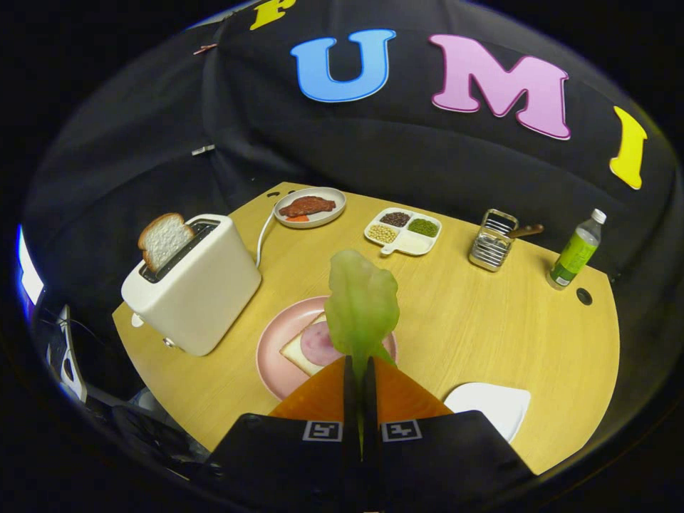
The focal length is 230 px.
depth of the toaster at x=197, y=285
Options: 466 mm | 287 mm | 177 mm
287 mm
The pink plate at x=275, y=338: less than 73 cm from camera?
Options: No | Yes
Yes
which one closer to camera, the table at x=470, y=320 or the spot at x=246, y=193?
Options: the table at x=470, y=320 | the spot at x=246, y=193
the table at x=470, y=320
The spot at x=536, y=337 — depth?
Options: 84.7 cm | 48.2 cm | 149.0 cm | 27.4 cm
27.4 cm
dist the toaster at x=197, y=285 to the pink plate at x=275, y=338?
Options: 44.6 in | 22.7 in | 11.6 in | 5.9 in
5.9 in
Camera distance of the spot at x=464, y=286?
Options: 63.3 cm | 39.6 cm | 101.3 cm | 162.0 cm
39.6 cm
